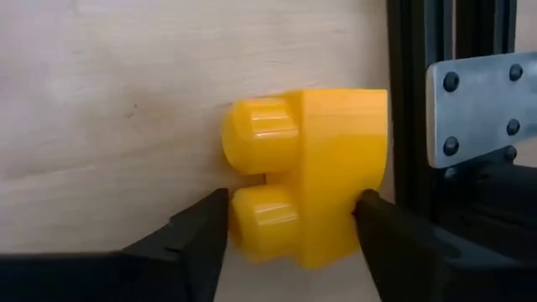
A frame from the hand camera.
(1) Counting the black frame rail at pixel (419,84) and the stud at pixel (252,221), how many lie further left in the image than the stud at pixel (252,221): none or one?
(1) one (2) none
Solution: 2
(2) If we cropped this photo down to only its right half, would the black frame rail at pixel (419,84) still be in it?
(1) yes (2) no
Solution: 1
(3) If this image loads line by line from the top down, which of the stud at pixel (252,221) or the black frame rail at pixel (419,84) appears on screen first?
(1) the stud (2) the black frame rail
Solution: 2
